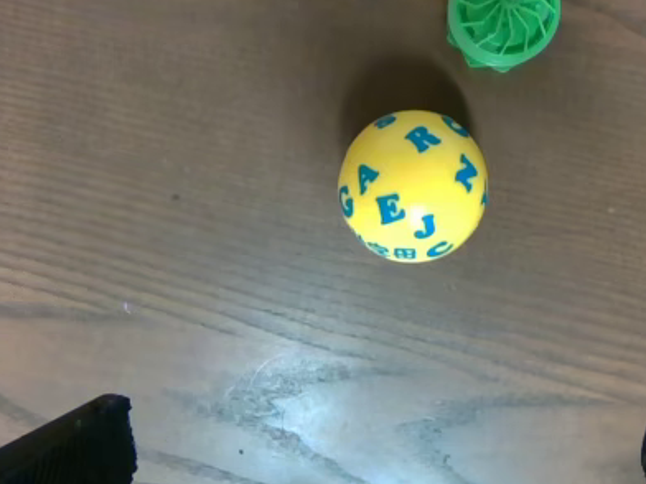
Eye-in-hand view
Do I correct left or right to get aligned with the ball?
Right
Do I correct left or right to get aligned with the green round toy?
Right
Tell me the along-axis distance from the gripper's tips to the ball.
12.4 cm
